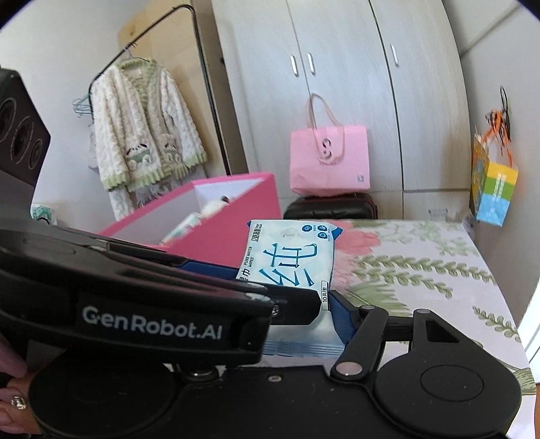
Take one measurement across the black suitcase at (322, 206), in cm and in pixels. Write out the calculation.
Real size ≈ 34.3 cm
Opposite edges: (289, 206), (376, 206)
Size in the image = 376 - 289 = 87 px
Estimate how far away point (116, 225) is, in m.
0.36
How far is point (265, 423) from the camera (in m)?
0.04
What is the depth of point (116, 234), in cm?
36.0
